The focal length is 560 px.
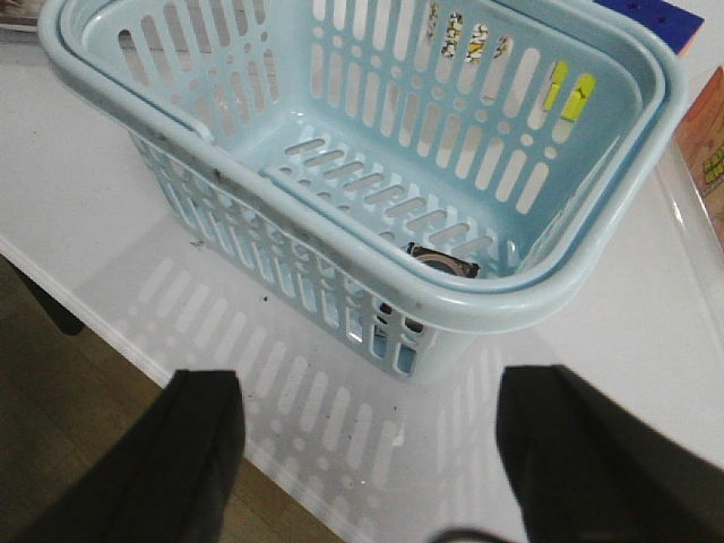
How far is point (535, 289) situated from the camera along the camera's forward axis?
22.4 cm

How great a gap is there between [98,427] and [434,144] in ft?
3.442

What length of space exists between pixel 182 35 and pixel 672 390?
0.427m

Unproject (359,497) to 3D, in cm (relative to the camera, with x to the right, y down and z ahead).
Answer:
(0.0, 15.1, 35.4)

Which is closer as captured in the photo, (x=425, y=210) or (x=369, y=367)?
(x=369, y=367)

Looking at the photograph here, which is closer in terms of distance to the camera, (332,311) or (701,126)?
(332,311)

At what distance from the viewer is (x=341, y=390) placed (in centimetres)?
38.9

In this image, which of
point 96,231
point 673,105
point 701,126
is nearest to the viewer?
point 673,105

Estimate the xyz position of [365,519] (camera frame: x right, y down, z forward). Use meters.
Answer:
(0.005, 0.162, 0.347)

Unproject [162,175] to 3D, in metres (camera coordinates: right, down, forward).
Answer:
(-0.131, -0.055, 0.373)

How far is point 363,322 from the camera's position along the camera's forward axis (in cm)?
33.9

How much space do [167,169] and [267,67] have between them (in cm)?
16.4

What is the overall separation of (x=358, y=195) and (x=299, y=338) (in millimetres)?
138

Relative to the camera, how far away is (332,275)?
317 mm

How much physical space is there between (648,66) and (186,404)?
1.027 ft

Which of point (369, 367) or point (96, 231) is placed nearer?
point (369, 367)

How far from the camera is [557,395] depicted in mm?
99

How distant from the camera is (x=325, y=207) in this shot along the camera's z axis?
0.787 feet

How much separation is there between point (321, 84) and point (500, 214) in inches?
7.87

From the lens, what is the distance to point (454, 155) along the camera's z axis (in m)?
0.448

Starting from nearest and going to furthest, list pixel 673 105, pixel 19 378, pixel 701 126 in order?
pixel 673 105 < pixel 701 126 < pixel 19 378

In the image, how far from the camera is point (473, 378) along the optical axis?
1.312ft

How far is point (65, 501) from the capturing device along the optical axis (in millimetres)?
75
